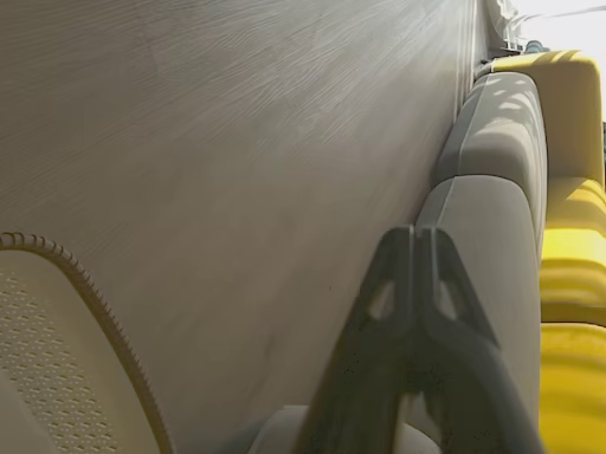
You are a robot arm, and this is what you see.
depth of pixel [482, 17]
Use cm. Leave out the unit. 334.7
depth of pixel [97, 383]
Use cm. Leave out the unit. 51.2
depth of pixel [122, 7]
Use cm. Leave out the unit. 72.1
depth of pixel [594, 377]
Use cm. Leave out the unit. 170.1
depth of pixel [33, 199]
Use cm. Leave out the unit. 61.5
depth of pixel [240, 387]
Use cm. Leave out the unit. 92.0
